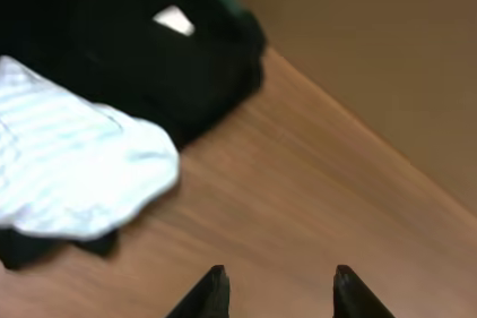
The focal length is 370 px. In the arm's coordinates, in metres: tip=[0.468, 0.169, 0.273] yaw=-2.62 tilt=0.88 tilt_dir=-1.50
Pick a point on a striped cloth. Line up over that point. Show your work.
Striped cloth: at (55, 163)
Where the gripper would land: (137, 270)
Gap right in the image: about -0.075 m
Gap up in the image: about 0.074 m
Image right, in the arm's axes = (cos(yaw), sin(yaw)) = (cos(-2.62), sin(-2.62)) = (-0.867, -0.498)
Image up, in the arm's axes = (-sin(yaw), cos(yaw)) = (0.498, -0.867)
Move = gap right * image right + gap up * image up = -0.075 * (-0.867, -0.498) + 0.074 * (0.498, -0.867) = (0.102, -0.027) m
Target = tip + move = (0.468, 0.169) + (0.102, -0.027) = (0.570, 0.142) m
Length of the move = sqrt(0.102^2 + (-0.027)^2) = 0.106 m
Already lined up (within 0.02 m)? 0.106 >= 0.02, so no
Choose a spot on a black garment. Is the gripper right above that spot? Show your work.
Black garment: at (38, 15)
Where the gripper would land: (137, 270)
Gap right in the image: about -0.111 m
Gap up in the image: about 0.203 m
Image right, in the arm's axes = (cos(yaw), sin(yaw)) = (cos(-2.62), sin(-2.62)) = (-0.867, -0.498)
Image up, in the arm's axes = (-sin(yaw), cos(yaw)) = (0.498, -0.867)
Move = gap right * image right + gap up * image up = -0.111 * (-0.867, -0.498) + 0.203 * (0.498, -0.867) = (0.197, -0.121) m
Target = tip + move = (0.468, 0.169) + (0.197, -0.121) = (0.665, 0.048) m
Length of the move = sqrt(0.197^2 + (-0.121)^2) = 0.231 m
Lined up (within 0.02 m)? 0.231 >= 0.02, so no
